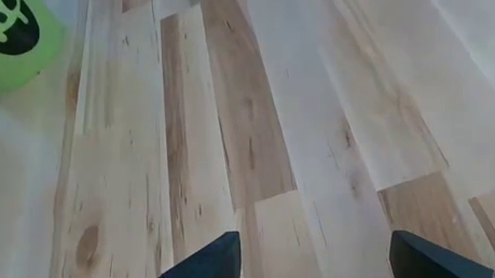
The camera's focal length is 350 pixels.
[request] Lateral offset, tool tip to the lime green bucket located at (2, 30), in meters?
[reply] Something like 0.268 meters to the left.
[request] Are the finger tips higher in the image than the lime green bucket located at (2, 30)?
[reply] No.
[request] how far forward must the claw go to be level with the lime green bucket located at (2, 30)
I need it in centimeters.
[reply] I'd say 24.2 centimeters.
